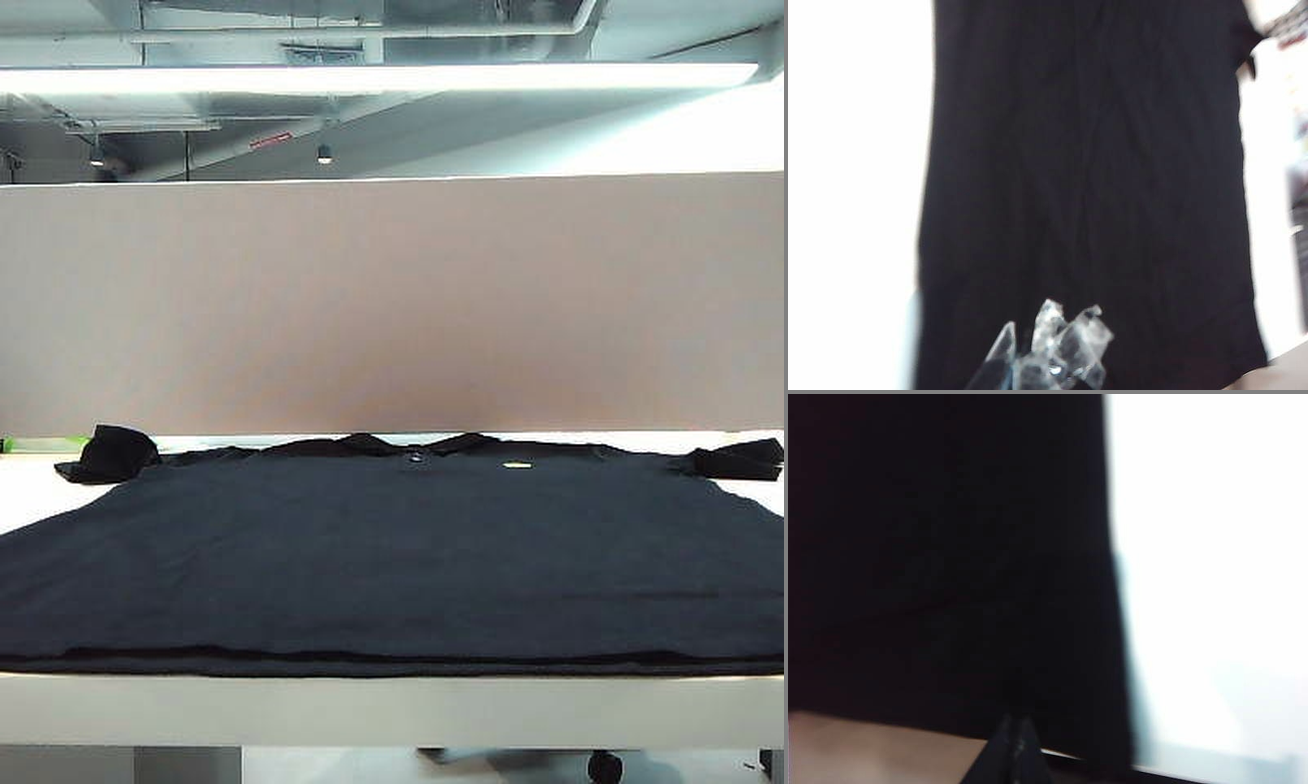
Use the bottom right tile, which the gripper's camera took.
<question>The gripper needs to line up with the T-shirt @ 952,557; what side-to-side move does that take?</question>
<answer>6.0 cm left</answer>
<question>Give the depth of the T-shirt @ 952,557 relative to the camera.</question>
<answer>Roughly 24.0 cm</answer>
